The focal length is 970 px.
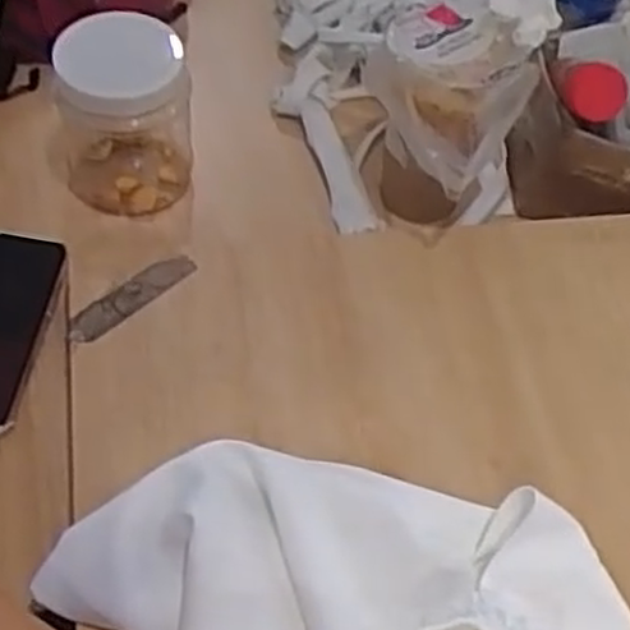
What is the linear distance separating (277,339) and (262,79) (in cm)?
29.0

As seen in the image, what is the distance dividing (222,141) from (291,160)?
5.8cm

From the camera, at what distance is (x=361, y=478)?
0.564 meters

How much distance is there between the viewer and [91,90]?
65.3 centimetres

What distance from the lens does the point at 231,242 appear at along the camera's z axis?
27.09 inches

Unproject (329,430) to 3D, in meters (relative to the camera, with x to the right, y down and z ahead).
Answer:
(0.009, 0.074, 0.616)

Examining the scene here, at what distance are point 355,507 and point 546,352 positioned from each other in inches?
7.03

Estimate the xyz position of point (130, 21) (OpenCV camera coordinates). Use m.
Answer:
(-0.128, -0.205, 0.680)

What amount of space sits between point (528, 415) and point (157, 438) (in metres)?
0.237

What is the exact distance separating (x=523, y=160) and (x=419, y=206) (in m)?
0.095

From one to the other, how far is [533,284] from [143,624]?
341 mm

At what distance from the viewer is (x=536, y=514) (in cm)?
53.8

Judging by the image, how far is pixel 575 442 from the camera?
0.606 metres

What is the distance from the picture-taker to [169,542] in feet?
1.737

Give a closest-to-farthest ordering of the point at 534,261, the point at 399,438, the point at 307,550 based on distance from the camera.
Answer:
the point at 307,550, the point at 399,438, the point at 534,261

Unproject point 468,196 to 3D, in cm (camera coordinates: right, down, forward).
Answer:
(12.6, -9.7, 79.0)

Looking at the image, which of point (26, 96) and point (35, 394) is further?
point (26, 96)

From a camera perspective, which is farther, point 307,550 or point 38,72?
point 38,72

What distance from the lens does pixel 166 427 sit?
616mm

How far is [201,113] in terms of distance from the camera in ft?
2.606

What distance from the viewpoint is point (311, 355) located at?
0.646 m

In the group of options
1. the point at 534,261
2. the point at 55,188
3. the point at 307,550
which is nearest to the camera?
the point at 307,550
